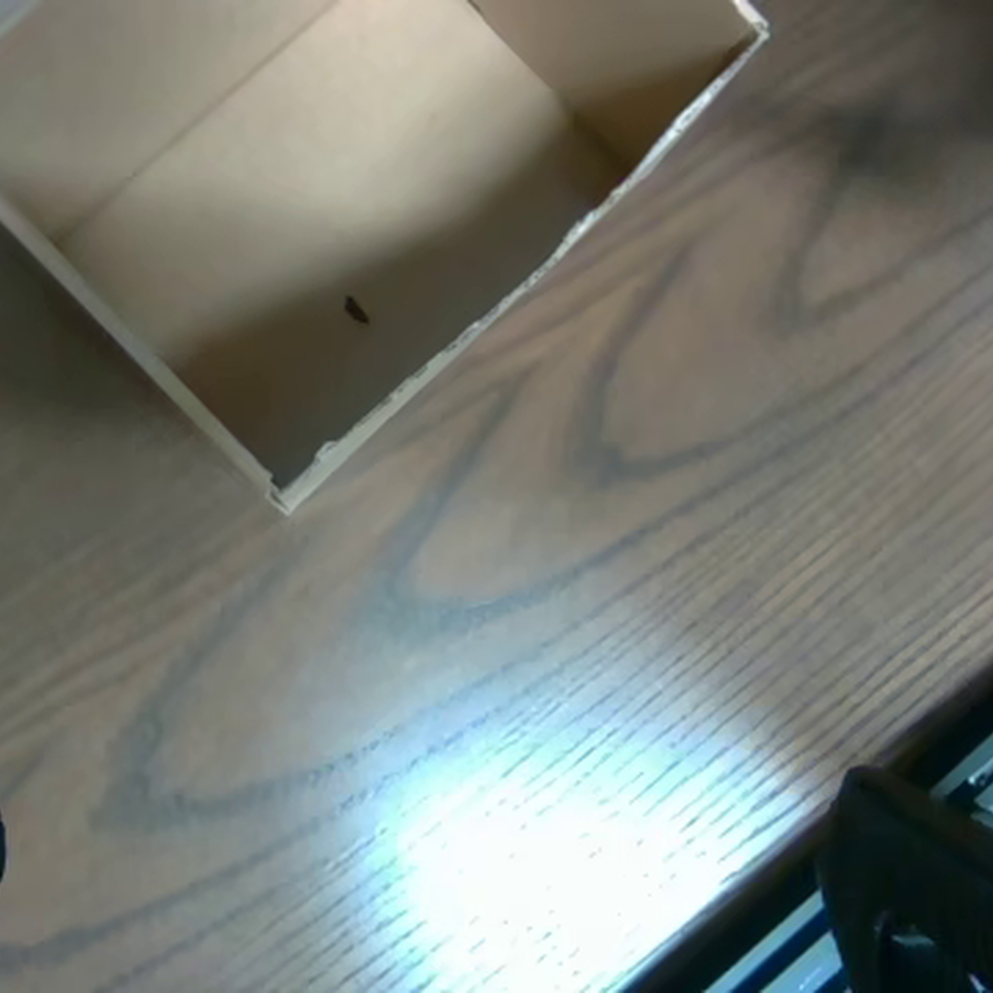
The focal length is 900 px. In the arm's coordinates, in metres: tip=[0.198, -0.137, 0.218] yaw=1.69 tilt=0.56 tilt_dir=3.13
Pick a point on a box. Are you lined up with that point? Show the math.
Box: at (296, 177)
Going straight down, the gripper lands at: (344, 654)
Offset right in the picture ≈ -0.021 m
Offset up in the picture ≈ 0.176 m
Picture right, in the arm's axes = (cos(yaw), sin(yaw)) = (cos(1.69), sin(1.69)) = (-0.119, 0.993)
Picture up, in the arm's axes = (-sin(yaw), cos(yaw)) = (-0.993, -0.119)
Move = offset right · picture right + offset up · picture up = -0.021 · (-0.119, 0.993) + 0.176 · (-0.993, -0.119) = (-0.172, -0.042) m
New position = tip + move = (0.198, -0.137) + (-0.172, -0.042) = (0.026, -0.179) m
Distance to move = √((-0.172)² + (-0.042)²) = 0.177 m
Lined up (within 0.02 m)? 0.177 ≥ 0.02, so no
